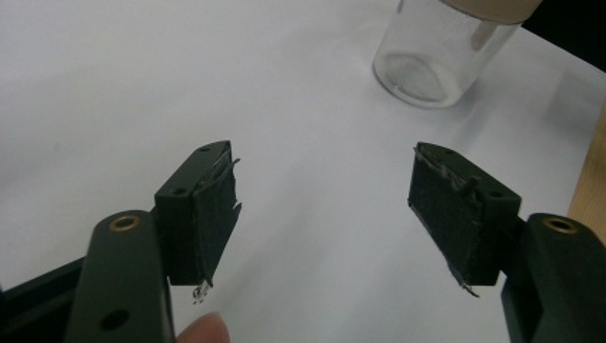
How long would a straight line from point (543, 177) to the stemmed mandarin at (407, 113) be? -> I don't see any stemmed mandarin in this image.
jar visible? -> yes
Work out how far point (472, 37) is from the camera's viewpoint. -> around 0.191 metres
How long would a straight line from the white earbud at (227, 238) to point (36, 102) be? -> I don't see the white earbud anywhere in the frame.
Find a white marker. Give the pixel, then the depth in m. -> I don't see a white marker.
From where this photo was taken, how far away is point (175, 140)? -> around 0.182 metres
